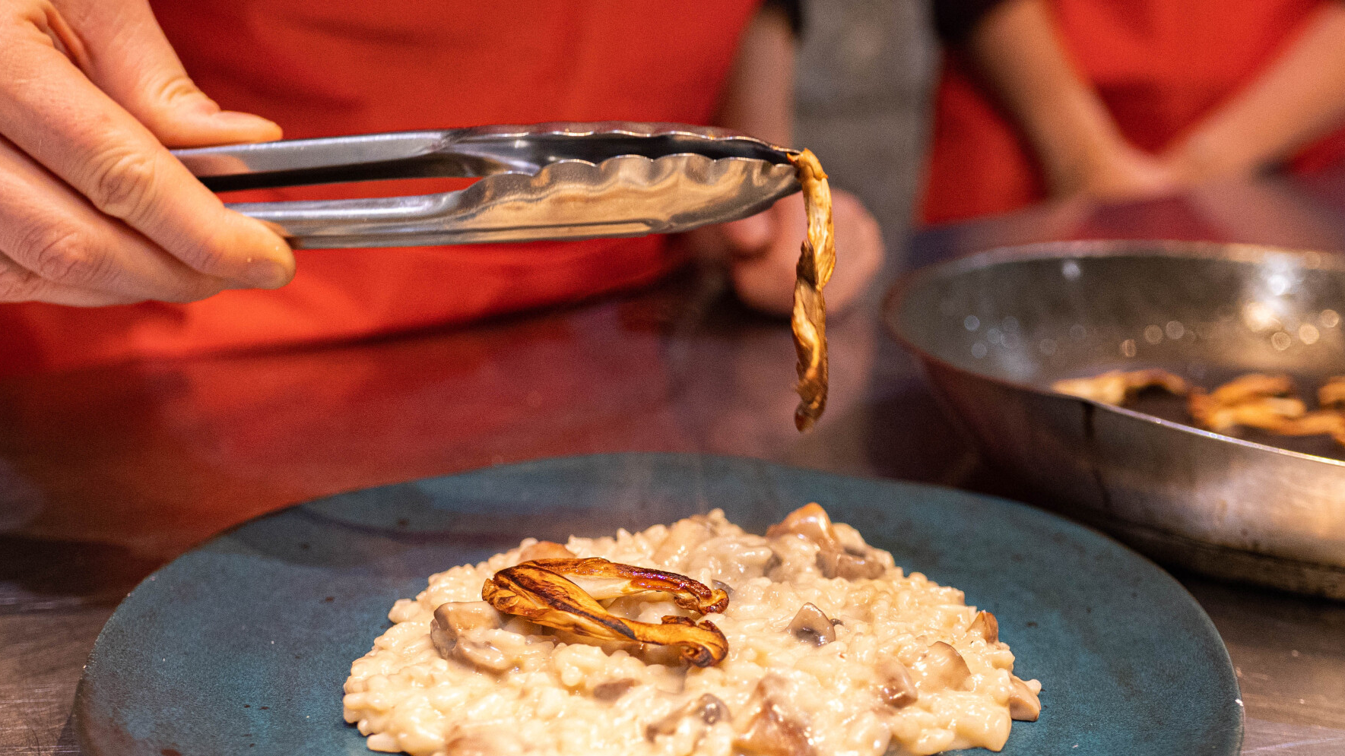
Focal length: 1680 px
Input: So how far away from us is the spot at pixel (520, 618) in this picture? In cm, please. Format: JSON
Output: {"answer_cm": 42}
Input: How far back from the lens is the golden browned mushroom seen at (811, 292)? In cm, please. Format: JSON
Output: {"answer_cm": 46}
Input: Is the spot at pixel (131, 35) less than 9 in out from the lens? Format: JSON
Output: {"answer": false}
